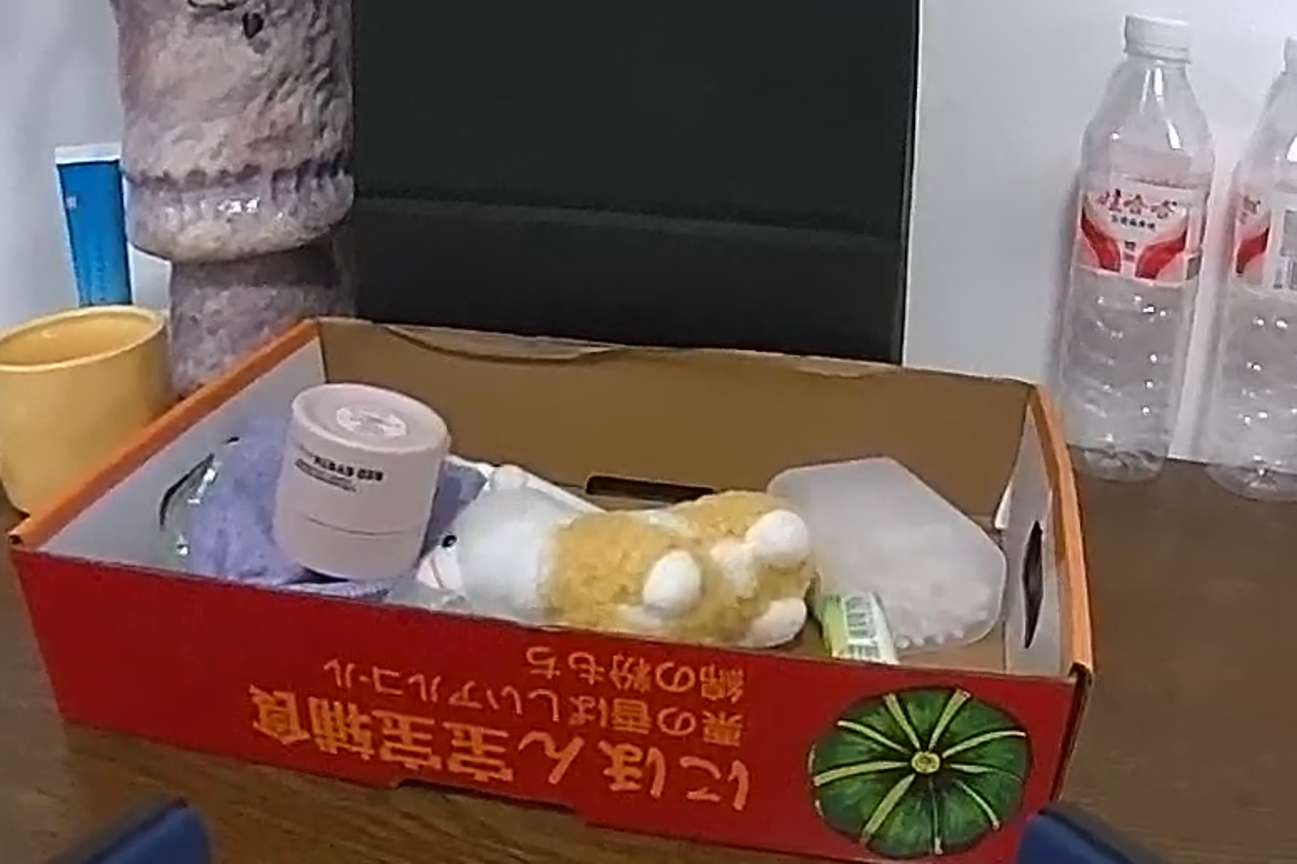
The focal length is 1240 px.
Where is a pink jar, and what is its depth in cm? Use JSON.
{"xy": [359, 494], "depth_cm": 41.0}
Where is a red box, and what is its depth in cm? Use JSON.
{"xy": [552, 736], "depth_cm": 34.7}
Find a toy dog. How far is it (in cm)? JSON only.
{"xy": [632, 574], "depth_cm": 38.5}
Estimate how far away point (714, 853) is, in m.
0.351
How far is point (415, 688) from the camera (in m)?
0.350
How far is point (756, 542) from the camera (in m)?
0.411
